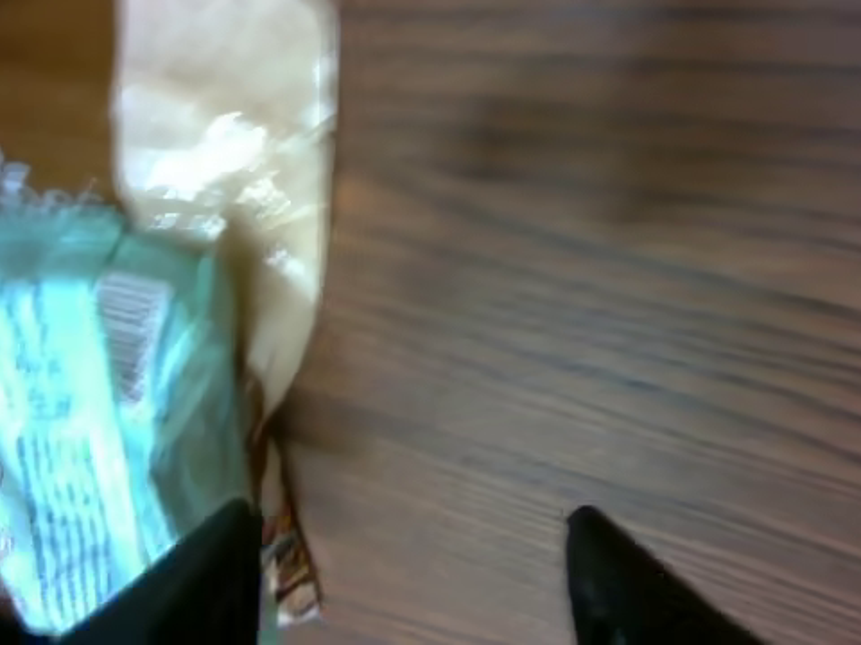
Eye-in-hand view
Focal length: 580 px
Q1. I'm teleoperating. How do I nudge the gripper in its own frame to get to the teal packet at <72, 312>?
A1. Left: 0.072 m, up: 0.024 m, forward: 0.034 m

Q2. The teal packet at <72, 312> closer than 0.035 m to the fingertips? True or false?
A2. False

